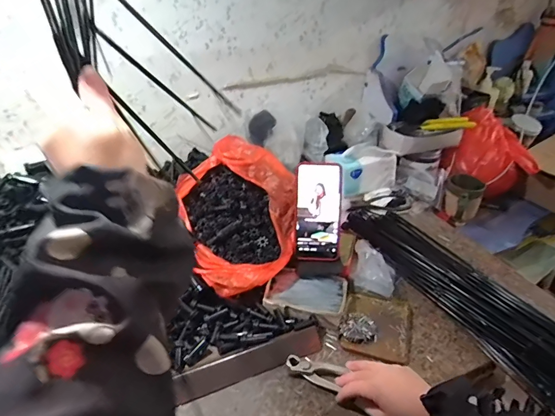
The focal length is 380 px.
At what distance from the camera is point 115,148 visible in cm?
25.8

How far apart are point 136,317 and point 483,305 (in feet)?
1.856

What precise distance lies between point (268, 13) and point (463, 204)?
0.613m

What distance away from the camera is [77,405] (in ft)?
0.609

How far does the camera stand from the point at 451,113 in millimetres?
1020

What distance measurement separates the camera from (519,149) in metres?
0.923

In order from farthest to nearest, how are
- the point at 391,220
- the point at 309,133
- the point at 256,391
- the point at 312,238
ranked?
the point at 309,133 > the point at 391,220 > the point at 312,238 > the point at 256,391

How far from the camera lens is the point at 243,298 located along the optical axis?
63.2 centimetres

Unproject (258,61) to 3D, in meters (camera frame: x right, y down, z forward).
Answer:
(-0.044, -0.338, 0.888)

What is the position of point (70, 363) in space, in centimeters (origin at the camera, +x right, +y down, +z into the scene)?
(-10.6, 8.0, 19.7)

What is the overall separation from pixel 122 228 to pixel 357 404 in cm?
41.0

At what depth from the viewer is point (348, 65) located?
99.3cm

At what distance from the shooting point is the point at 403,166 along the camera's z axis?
966 mm

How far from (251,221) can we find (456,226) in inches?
21.34

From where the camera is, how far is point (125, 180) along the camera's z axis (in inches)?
9.39

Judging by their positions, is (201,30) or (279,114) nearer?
(201,30)

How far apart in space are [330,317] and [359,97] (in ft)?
2.094

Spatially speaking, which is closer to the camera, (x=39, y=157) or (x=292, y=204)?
(x=292, y=204)

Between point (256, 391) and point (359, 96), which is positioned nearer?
point (256, 391)

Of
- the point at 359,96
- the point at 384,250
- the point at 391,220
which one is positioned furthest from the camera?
the point at 359,96

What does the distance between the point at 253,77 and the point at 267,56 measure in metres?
0.057

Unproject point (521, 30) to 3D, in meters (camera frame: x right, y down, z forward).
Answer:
(0.713, -0.520, 1.125)

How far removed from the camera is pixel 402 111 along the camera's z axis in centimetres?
96.4
